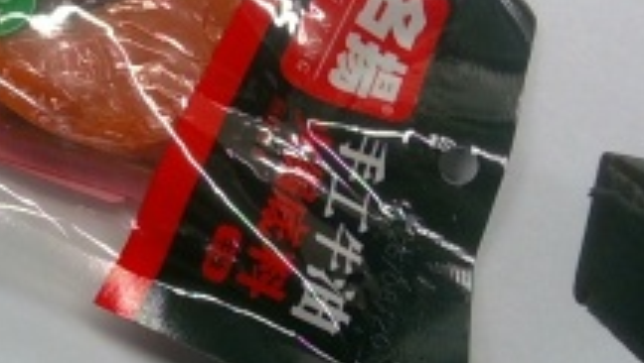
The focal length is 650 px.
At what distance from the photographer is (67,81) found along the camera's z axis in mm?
130

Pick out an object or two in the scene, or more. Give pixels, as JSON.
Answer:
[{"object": "clear snack packet", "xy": [213, 78]}]

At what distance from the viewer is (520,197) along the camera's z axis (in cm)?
16.1

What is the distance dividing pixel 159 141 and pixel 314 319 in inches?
1.86

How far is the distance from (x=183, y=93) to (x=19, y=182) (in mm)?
42

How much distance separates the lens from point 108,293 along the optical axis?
123 millimetres

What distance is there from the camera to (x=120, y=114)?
0.13m

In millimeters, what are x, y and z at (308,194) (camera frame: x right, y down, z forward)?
(-3, 3, 136)

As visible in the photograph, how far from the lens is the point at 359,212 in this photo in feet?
0.45

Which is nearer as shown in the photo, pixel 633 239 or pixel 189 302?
pixel 633 239

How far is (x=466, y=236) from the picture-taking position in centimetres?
14.4

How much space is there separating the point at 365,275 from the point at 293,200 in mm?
20

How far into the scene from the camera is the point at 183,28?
14.0cm

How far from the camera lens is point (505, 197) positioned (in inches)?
6.33

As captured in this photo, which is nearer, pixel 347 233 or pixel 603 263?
pixel 603 263

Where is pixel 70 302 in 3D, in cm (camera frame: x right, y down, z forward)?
(-5.4, 2.6, 13.5)

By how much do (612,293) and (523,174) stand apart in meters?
0.08

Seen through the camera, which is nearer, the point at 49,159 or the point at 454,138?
the point at 49,159
